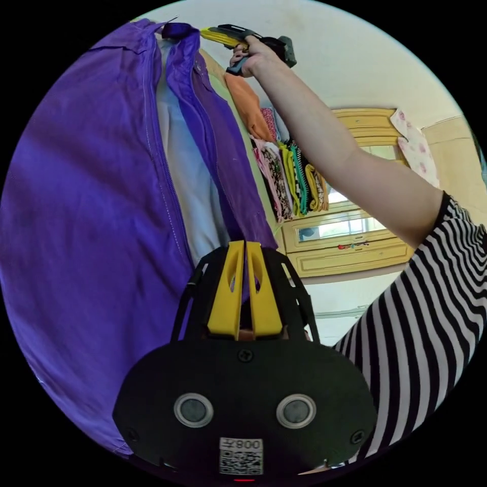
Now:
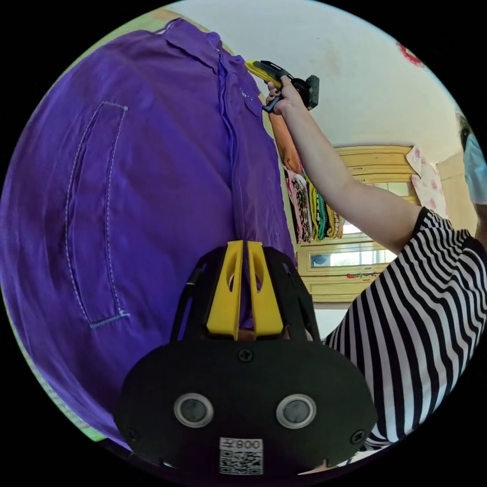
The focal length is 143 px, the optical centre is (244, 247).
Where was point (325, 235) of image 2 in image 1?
[309, 209]
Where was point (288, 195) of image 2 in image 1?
[259, 167]
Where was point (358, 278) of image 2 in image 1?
[350, 249]
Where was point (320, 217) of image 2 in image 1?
[300, 189]
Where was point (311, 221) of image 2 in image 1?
[290, 195]
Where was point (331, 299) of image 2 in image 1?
[323, 272]
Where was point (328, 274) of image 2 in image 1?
[318, 247]
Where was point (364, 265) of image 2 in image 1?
[354, 234]
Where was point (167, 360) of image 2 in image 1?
on the gripper
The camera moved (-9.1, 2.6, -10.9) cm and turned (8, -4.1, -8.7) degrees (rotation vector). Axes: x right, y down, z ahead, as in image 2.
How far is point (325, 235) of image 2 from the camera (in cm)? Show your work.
Same point in image 1: (309, 209)
Lens distortion: too large to triangulate
Depth ~ 84.0 cm
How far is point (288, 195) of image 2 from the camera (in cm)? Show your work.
Same point in image 1: (259, 167)
Lens distortion: too large to triangulate
Depth ~ 84.0 cm
